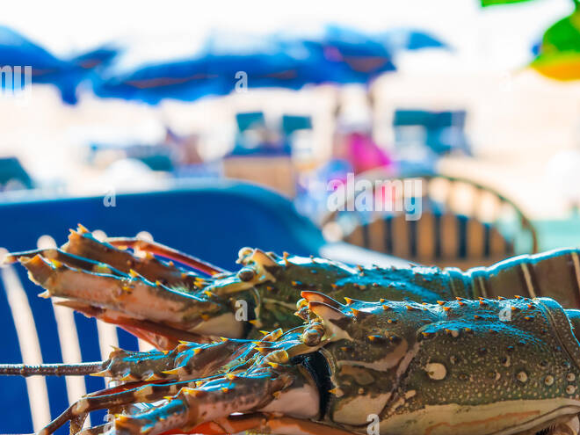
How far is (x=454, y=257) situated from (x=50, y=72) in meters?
4.83

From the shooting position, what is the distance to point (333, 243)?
1691 mm

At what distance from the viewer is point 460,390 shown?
0.48 m

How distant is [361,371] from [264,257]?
199mm

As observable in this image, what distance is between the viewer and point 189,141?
10.9 meters

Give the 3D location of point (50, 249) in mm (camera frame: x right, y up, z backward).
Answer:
(-174, -24, -605)

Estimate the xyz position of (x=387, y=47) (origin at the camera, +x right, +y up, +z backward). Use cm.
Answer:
(93, 161, -755)

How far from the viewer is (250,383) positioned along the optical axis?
45 cm

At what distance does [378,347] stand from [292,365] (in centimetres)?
6

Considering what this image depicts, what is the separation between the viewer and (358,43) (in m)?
7.19

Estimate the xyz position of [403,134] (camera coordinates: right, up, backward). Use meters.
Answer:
(2.12, 1.55, -14.69)

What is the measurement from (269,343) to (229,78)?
6237 millimetres

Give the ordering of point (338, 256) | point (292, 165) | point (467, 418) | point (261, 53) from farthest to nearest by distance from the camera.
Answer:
point (292, 165)
point (261, 53)
point (338, 256)
point (467, 418)

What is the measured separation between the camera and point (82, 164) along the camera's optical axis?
13.6 m

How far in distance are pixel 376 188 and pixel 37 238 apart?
43.8 inches

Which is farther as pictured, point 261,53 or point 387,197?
point 261,53

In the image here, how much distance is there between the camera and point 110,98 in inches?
272

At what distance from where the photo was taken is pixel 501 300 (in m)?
0.56

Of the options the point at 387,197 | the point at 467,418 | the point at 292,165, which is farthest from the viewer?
the point at 292,165

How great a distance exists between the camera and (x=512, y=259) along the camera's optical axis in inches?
28.3

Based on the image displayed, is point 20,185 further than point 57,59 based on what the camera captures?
Yes

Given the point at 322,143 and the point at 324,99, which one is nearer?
the point at 322,143

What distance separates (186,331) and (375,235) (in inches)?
70.2
